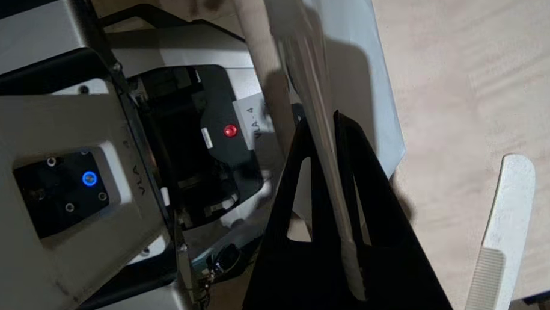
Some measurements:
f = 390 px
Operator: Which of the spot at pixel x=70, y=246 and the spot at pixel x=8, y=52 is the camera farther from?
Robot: spot at pixel x=8, y=52
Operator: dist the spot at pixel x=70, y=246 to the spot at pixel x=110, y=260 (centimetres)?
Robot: 5.1
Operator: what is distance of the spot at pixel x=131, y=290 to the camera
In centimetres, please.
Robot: 40.6
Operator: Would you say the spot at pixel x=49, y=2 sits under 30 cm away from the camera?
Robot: No
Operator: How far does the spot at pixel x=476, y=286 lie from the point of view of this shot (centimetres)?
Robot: 24.1
